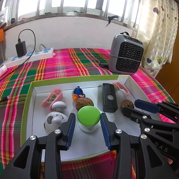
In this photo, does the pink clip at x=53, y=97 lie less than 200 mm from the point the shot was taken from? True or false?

True

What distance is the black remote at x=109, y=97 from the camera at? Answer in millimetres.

159

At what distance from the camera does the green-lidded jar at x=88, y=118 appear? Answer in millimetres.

109

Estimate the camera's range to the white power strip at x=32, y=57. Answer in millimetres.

274

